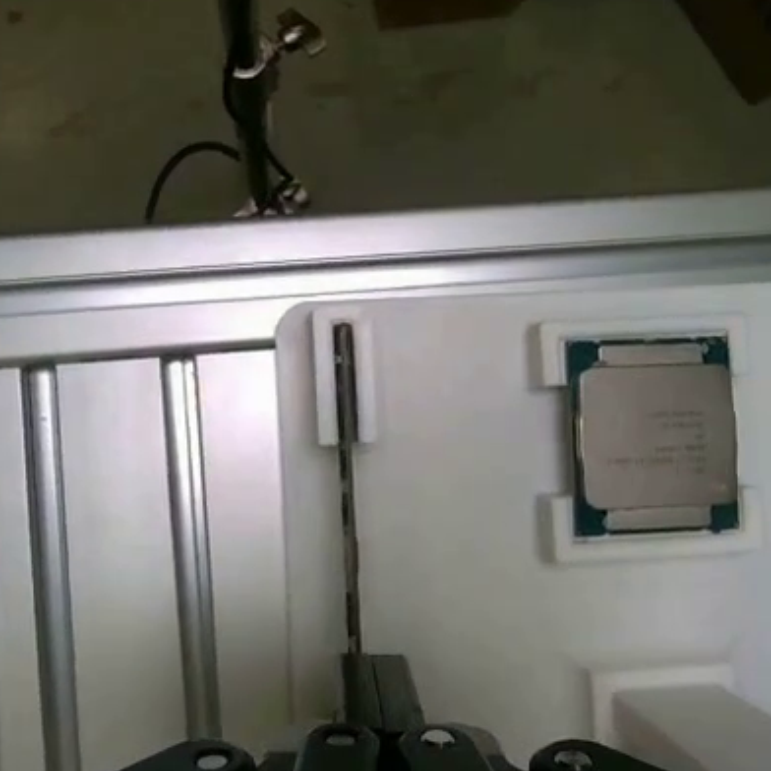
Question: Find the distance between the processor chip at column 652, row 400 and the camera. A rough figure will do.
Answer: Roughly 20 centimeters

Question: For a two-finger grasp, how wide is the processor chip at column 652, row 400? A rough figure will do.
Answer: Roughly 4 centimeters

